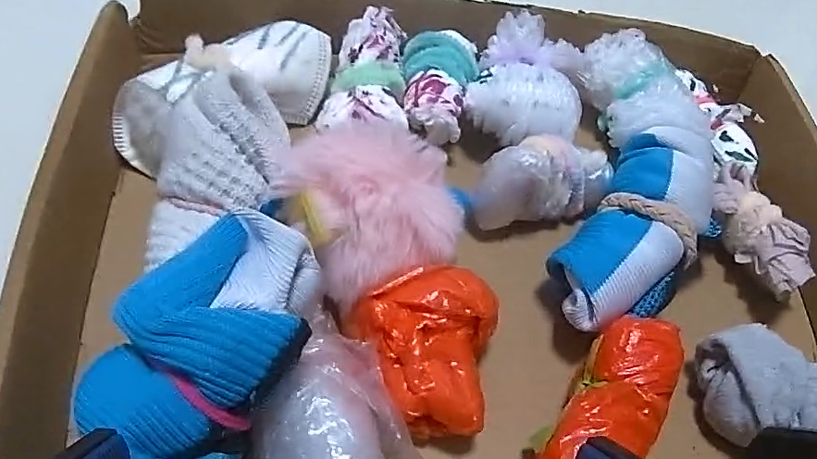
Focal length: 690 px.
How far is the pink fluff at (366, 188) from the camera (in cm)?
22.9
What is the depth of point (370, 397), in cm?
19.2
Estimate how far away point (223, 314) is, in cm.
16.8
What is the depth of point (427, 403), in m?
0.20
